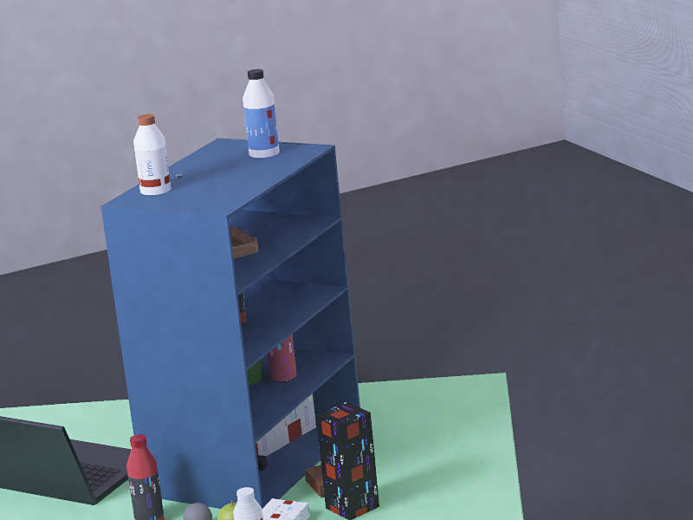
Which is closest to the camera between the bottle near (x=247, y=505) and the point at (x=529, y=255)?
bottle near (x=247, y=505)
Tell me the distance from the viewpoint to the box near (x=347, y=460). (in feet)
11.1
Quick one: depth of the point at (x=336, y=376) (feet)?
12.5
Compare the depth of the point at (x=98, y=335) and the laptop near (x=56, y=463); which is closer to the camera?
laptop near (x=56, y=463)
dist the box near (x=347, y=460) to the laptop near (x=56, y=463) (feet)?
1.9
